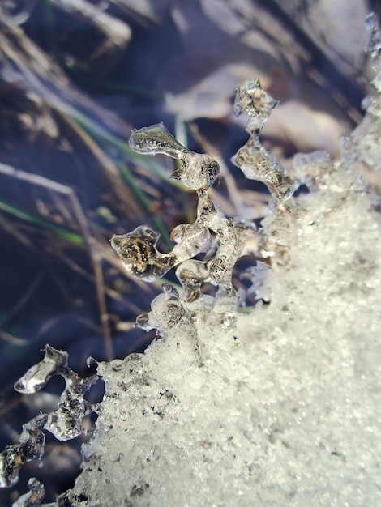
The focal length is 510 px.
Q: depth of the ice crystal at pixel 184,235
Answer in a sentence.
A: The ice crystal at pixel 184,235 is at a depth of 3.8 in.
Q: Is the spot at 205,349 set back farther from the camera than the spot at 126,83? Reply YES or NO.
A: NO
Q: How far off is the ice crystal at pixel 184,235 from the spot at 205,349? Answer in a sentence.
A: Measured in 3D, the distance from the spot at 205,349 to the ice crystal at pixel 184,235 is 0.9 in.
